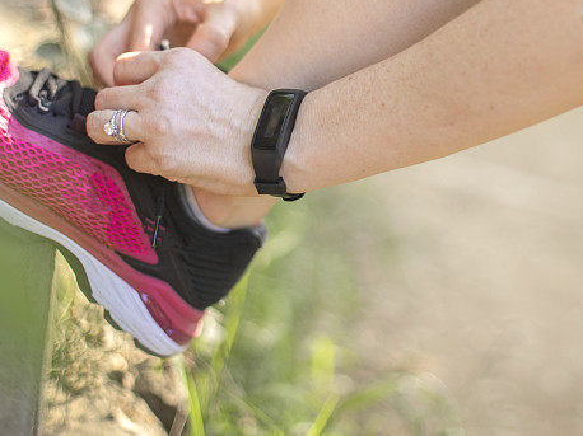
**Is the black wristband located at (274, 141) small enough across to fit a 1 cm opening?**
no

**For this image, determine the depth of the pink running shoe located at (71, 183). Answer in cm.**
approximately 97.6 cm

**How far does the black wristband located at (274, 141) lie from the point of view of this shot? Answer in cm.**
approximately 91.0 cm

